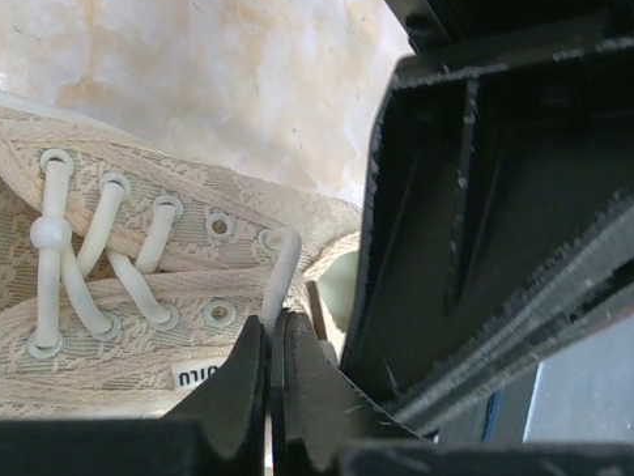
(1) Given the point at (62, 205) and the point at (458, 208), return the one closer to the camera. Use a full sentence.
Solution: The point at (62, 205) and the point at (458, 208) differ in depth, and the closer of them is the point at (458, 208).
(2) So how far away from us is the point at (208, 183) in this picture? Tell me briefly.
Solution: The point at (208, 183) is at a depth of 168mm.
(3) which of the point at (540, 324) and the point at (171, 158) does the camera see from farther away
Use a full sentence.
Solution: Seen from the camera, of the point at (540, 324) and the point at (171, 158) the further one is the point at (171, 158).
